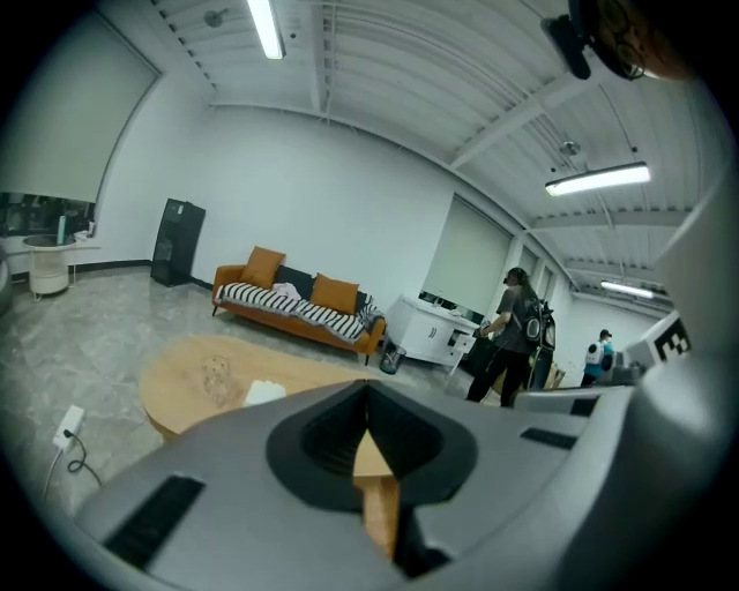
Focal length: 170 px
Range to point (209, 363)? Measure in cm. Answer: Around 40.5 cm
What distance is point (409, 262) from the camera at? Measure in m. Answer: Around 2.242 m
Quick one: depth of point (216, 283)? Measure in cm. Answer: Around 131.1 cm
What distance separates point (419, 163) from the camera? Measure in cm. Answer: Around 200.7 cm
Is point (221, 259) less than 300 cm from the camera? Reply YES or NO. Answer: YES
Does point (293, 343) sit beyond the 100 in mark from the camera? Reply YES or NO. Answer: NO
